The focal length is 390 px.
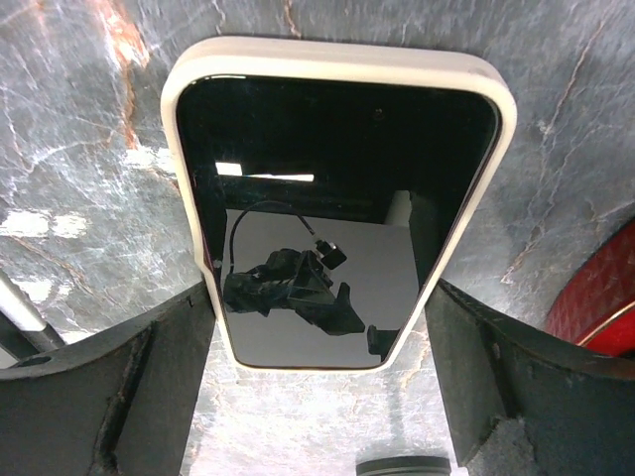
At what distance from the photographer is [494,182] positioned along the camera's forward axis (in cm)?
11.3

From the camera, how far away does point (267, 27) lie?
0.254ft

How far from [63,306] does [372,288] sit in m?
0.126

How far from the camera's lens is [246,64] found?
0.074 metres

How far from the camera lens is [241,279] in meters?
0.127

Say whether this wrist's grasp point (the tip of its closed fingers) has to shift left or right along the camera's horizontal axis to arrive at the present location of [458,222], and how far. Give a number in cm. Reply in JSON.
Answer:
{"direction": "right", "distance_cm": 3.9}

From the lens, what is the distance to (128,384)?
0.276 feet

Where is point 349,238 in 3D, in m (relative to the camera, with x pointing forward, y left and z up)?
(0.113, -0.008, 0.000)

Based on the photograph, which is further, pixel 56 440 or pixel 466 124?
pixel 466 124

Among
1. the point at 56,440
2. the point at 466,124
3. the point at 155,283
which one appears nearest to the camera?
the point at 56,440

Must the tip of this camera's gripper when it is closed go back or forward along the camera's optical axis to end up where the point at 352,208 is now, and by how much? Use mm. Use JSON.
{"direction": "back", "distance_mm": 45}

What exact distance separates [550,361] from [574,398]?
13 mm

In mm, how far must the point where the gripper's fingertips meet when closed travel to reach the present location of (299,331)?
20

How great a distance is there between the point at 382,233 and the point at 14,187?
104 millimetres

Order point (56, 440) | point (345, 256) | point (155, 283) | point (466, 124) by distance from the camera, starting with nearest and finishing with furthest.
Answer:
1. point (56, 440)
2. point (466, 124)
3. point (345, 256)
4. point (155, 283)

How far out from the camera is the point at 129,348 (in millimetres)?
85

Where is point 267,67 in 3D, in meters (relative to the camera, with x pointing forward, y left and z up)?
(0.075, 0.011, 0.033)

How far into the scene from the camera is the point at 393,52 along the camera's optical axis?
7.8 centimetres

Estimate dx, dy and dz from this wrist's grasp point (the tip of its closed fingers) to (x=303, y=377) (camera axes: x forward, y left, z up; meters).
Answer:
(0.078, 0.010, -0.062)

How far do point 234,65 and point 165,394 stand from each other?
0.084m

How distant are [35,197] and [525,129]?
13.6cm

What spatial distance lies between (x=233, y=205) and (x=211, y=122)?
0.025m

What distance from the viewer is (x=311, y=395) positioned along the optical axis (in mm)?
252

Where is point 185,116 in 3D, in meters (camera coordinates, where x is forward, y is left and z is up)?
(0.082, 0.029, 0.026)

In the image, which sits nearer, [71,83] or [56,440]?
[56,440]

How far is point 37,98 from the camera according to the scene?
8.7 centimetres

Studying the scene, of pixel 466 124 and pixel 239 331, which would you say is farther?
pixel 239 331
